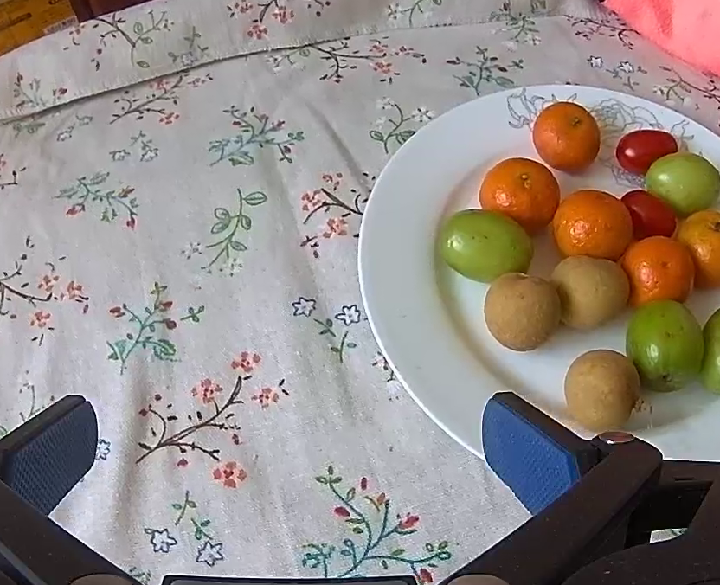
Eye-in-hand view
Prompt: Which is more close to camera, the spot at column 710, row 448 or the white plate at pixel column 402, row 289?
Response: the spot at column 710, row 448

